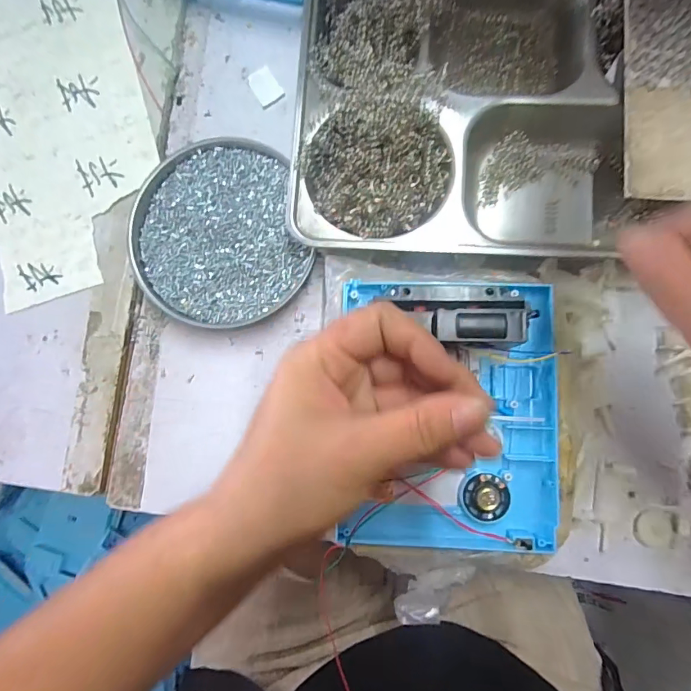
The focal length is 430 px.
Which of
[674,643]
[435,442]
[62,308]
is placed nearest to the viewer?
[435,442]

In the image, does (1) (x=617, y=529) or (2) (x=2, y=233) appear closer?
(1) (x=617, y=529)

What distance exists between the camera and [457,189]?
11.28 inches

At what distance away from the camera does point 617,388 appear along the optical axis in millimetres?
300

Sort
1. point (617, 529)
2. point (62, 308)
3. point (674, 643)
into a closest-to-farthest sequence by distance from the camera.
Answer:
point (617, 529)
point (62, 308)
point (674, 643)

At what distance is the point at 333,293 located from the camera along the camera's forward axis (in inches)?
11.26

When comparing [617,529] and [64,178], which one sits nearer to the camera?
[617,529]

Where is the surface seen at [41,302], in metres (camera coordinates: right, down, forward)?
(-0.233, -0.033, 0.329)

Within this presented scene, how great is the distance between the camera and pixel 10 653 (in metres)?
0.217

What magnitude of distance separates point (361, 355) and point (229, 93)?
276 mm

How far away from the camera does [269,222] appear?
0.317m

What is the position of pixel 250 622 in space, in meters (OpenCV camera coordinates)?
(-0.081, 0.238, 0.367)

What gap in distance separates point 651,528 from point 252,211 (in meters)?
0.356

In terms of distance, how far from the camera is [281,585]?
0.360m

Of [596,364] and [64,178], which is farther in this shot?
[64,178]

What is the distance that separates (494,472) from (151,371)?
0.255 m

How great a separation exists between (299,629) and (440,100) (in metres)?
0.419

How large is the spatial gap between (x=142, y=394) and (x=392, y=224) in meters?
0.222

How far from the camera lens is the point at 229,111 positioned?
341 mm

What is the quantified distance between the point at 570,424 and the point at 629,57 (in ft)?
0.780

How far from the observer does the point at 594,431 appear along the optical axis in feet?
0.946

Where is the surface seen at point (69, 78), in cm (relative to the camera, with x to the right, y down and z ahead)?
(-22.0, -21.2, 34.2)

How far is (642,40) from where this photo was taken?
0.273m
